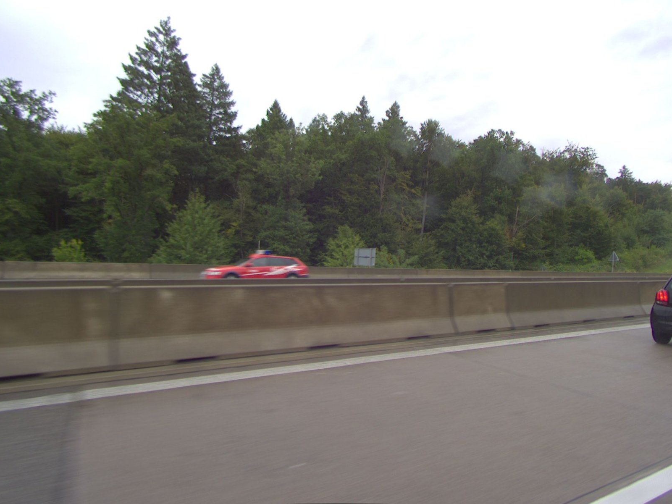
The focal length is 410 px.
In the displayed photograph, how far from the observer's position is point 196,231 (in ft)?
109

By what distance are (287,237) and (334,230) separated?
582 inches

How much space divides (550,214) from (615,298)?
82.0m

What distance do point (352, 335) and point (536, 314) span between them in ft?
16.9

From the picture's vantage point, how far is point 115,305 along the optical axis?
5.41 metres

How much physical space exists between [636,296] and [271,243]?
44454mm

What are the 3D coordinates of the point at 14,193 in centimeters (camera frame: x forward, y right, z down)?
(4832, -3713, -643)

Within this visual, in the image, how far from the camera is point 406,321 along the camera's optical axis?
773 centimetres

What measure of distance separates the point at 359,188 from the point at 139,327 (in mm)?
59917

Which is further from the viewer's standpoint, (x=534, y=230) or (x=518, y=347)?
(x=534, y=230)

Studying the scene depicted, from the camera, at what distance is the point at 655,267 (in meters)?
6.32

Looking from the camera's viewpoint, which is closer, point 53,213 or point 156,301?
point 156,301

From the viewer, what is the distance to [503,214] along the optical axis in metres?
67.0

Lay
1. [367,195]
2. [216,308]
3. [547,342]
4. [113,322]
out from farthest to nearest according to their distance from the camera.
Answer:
[367,195]
[547,342]
[216,308]
[113,322]

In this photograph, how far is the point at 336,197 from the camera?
6675 centimetres

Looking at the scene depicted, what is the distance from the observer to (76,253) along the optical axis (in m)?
29.2

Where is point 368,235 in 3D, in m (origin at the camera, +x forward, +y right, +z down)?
(62.37, 4.87, -2.40)

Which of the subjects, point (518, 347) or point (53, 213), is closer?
point (518, 347)

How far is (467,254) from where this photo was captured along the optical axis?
62.3 m

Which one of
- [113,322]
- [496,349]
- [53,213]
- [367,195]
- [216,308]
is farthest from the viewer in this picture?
[53,213]

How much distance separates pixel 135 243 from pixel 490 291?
4169cm

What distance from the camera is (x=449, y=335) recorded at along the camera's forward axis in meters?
8.11

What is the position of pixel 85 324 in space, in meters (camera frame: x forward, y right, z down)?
(5.17, -3.11, 0.87)
